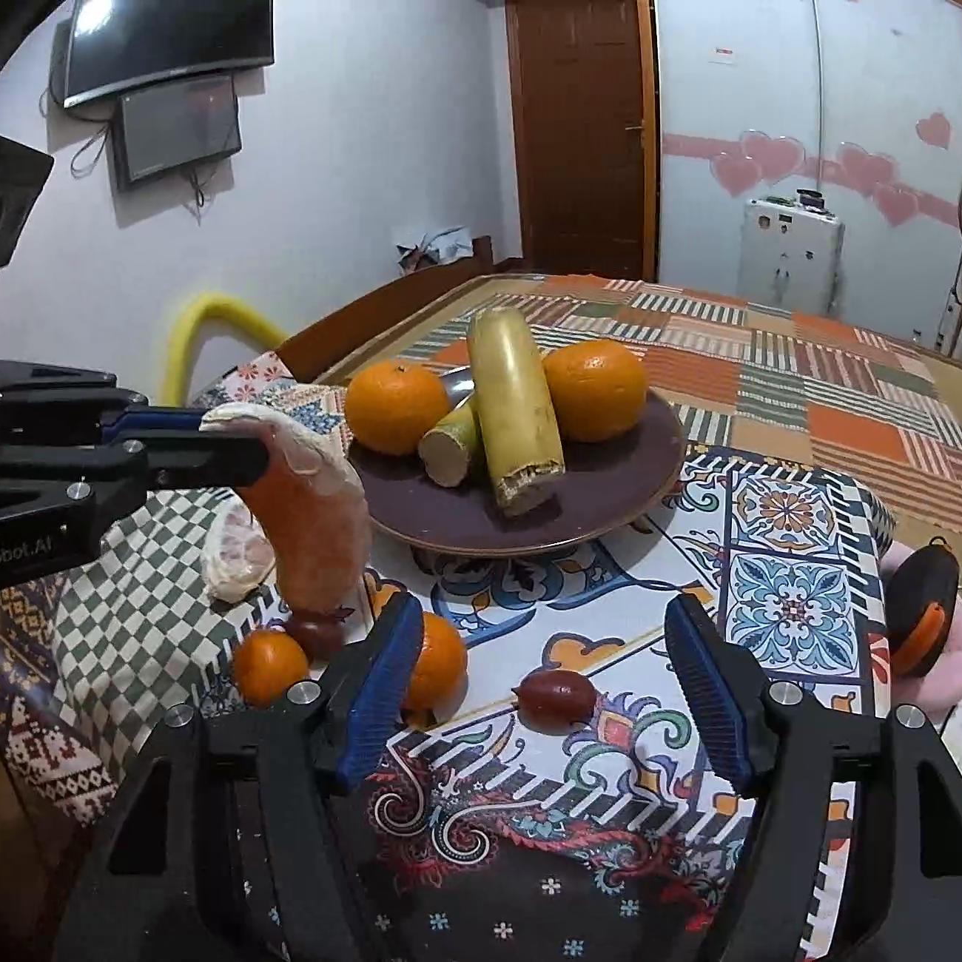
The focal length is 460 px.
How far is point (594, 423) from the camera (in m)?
0.247
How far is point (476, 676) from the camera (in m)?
0.169
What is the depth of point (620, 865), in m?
0.110
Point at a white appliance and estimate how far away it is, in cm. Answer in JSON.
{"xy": [790, 251], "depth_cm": 127.9}
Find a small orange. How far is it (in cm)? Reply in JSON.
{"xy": [396, 402], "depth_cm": 24.1}
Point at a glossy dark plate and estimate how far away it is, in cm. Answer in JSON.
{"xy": [613, 482], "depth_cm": 24.0}
